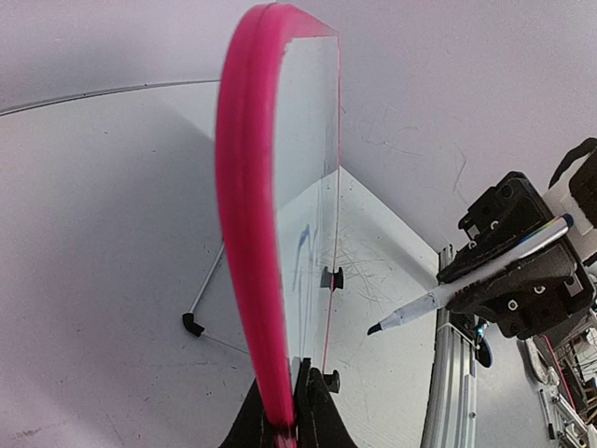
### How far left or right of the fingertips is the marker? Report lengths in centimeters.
7 centimeters to the right, approximately.

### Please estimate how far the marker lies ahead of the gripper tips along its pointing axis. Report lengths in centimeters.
Looks like 4 centimeters.

